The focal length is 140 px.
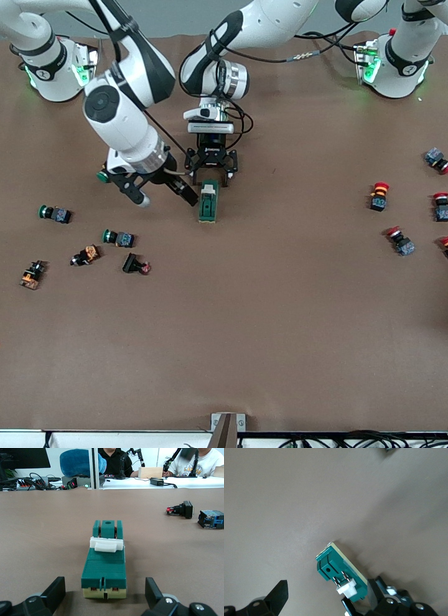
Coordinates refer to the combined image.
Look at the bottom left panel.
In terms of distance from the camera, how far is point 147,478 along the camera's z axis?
1235mm

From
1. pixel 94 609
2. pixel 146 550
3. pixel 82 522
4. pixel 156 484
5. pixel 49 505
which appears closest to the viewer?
pixel 94 609

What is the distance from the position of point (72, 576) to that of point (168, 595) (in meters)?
0.113

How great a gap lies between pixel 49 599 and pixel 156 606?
0.291 ft

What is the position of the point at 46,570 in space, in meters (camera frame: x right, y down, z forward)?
(-0.087, 0.051, 0.179)

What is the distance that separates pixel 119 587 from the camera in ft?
0.425

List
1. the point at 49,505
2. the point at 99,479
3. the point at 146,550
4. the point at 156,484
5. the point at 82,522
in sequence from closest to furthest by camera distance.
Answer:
the point at 146,550 → the point at 82,522 → the point at 49,505 → the point at 99,479 → the point at 156,484

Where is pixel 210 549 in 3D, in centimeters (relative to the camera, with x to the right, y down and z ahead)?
(15.9, 2.8, 21.5)

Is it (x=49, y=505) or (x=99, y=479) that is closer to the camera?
(x=49, y=505)

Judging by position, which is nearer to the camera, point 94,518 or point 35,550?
point 35,550

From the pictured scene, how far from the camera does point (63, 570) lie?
179mm

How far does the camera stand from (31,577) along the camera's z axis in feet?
0.550

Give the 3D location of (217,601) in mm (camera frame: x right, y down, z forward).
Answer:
(105, 70, 134)

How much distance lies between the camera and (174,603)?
0.100 m

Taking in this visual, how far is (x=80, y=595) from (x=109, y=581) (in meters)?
0.041

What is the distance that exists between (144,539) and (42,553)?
0.172m

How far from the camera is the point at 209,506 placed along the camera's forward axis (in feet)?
1.380

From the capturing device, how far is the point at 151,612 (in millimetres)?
85

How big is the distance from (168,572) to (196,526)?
0.171 m

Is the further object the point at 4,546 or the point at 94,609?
the point at 4,546

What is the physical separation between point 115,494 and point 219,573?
1.572 feet

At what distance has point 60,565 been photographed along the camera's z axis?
0.615 feet

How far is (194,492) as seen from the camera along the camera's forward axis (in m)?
0.601
